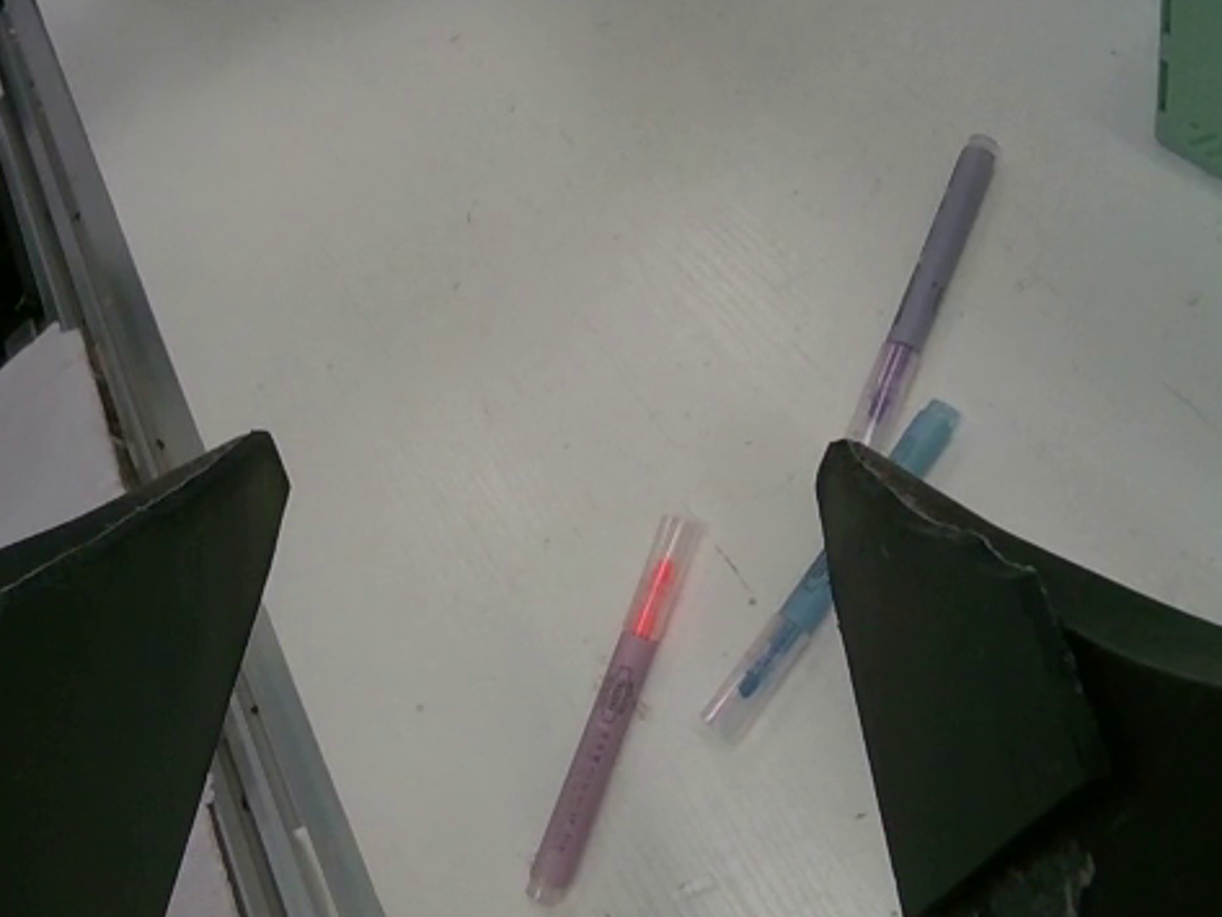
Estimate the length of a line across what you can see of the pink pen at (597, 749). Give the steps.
Physical size: about 12.1 cm
Edge pixels: (541, 899), (685, 520)
Size in the image = sqrt((685 - 541)^2 + (899 - 520)^2) = 405 px
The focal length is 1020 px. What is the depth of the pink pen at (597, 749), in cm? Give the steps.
Distance = focal length * physical size / size in the image = 1020 * 12.1 / 405 = 30.5 cm
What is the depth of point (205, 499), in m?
0.12
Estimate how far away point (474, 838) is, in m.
0.32
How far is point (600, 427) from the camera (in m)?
0.36
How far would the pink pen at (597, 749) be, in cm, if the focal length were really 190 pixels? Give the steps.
Distance = focal length * physical size / size in the image = 190 * 12.1 / 405 = 5.7 cm
